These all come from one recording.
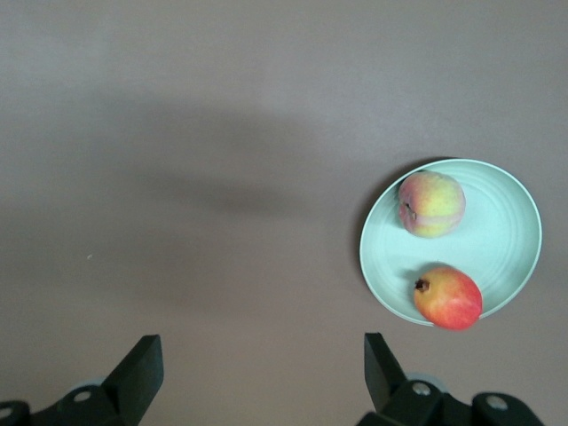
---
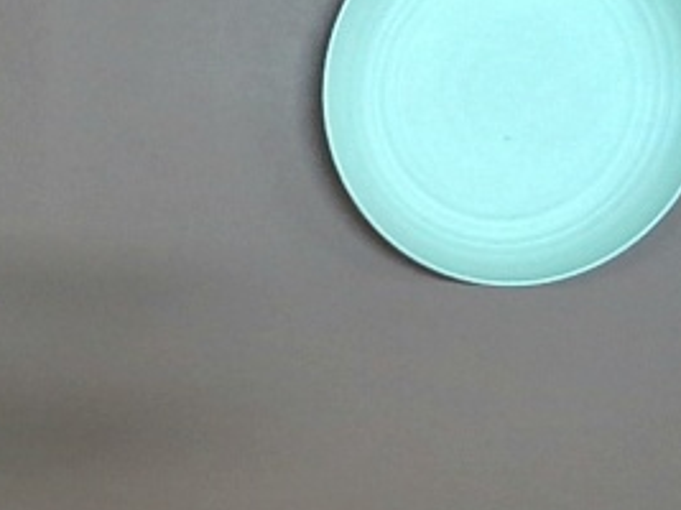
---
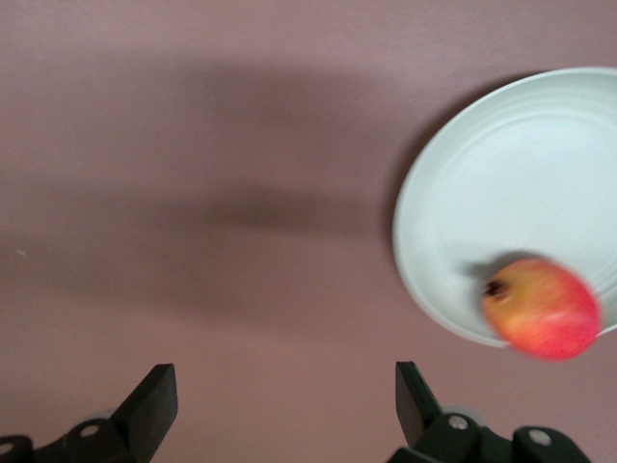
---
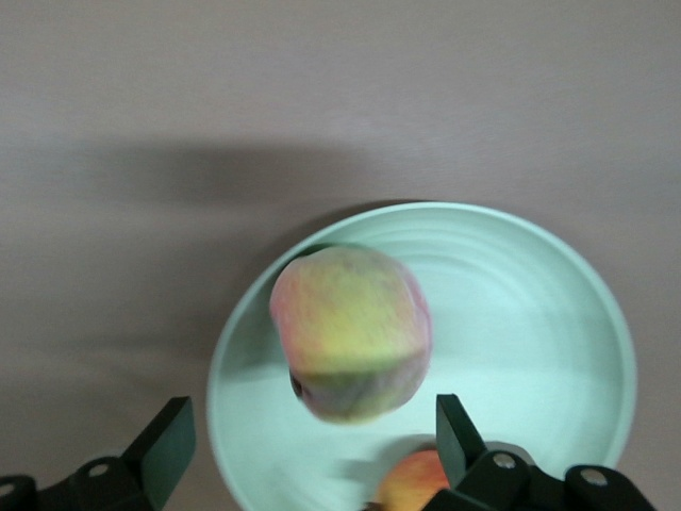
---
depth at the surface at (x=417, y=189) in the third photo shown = 299 millimeters
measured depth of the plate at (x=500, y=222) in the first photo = 442 millimeters
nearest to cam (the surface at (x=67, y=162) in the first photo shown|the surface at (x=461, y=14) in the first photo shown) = the surface at (x=461, y=14) in the first photo shown
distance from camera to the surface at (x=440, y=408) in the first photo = 97 millimeters
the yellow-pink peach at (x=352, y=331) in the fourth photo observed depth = 157 millimeters
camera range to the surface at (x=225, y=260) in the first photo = 484 millimeters
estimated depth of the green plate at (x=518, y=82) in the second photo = 602 millimeters
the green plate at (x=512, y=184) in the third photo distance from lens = 295 millimeters
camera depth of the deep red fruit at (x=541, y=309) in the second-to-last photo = 265 millimeters
